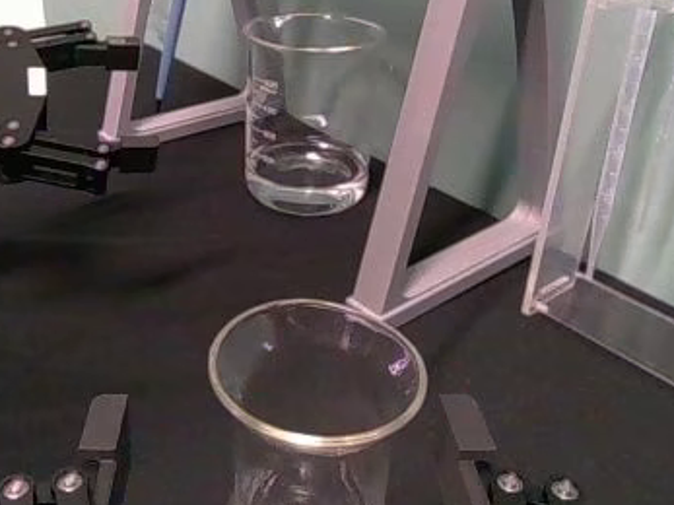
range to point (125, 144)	0.343 m
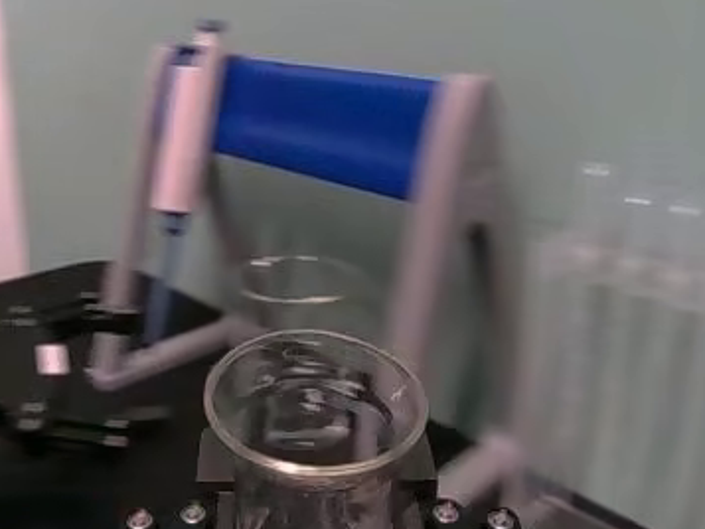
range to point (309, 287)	0.584 m
